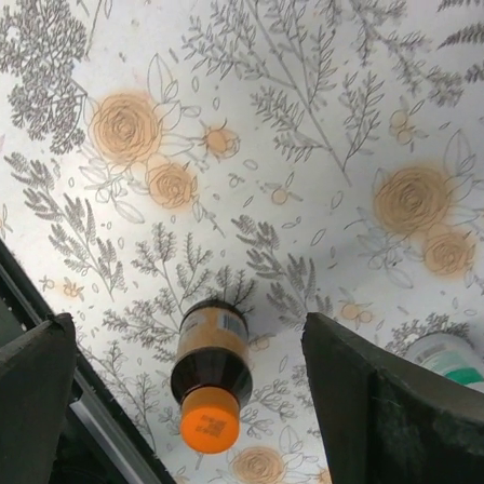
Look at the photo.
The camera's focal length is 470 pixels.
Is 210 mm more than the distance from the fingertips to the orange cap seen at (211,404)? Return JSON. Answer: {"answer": true}
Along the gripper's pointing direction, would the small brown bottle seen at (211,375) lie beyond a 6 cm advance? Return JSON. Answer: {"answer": false}
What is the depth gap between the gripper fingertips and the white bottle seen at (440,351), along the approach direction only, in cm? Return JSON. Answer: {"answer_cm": 5.9}
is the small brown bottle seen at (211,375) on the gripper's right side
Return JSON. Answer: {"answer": true}
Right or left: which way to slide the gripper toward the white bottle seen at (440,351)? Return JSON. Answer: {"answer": "right"}
